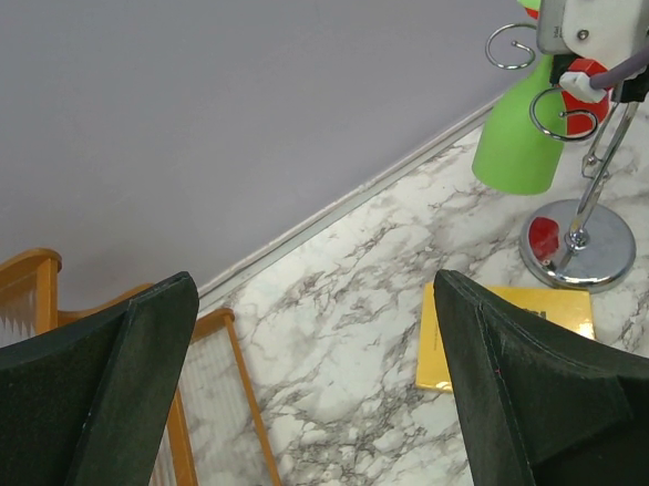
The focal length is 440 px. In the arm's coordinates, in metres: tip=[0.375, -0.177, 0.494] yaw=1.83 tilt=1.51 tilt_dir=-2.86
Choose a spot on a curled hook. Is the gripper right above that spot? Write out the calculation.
Curled hook: pixel (543, 128)
Going straight down, the gripper lands at: (429, 466)
Offset right in the image ≈ 0.139 m
Offset up in the image ≈ 0.180 m
Image right, in the arm's axes = (cos(yaw), sin(yaw)) = (cos(1.83), sin(1.83)) = (-0.256, 0.967)
Image up, in the arm's axes = (-sin(yaw), cos(yaw)) = (-0.967, -0.256)
Move = offset right × image right + offset up × image up = 0.139 × (-0.256, 0.967) + 0.180 × (-0.967, -0.256) = (-0.210, 0.088) m
Target = tip + move = (0.375, -0.177) + (-0.210, 0.088) = (0.165, -0.089) m
Length of the move = √((-0.210)² + 0.088²) = 0.228 m
Lined up (within 0.02 m)? 0.228 ≥ 0.02, so no
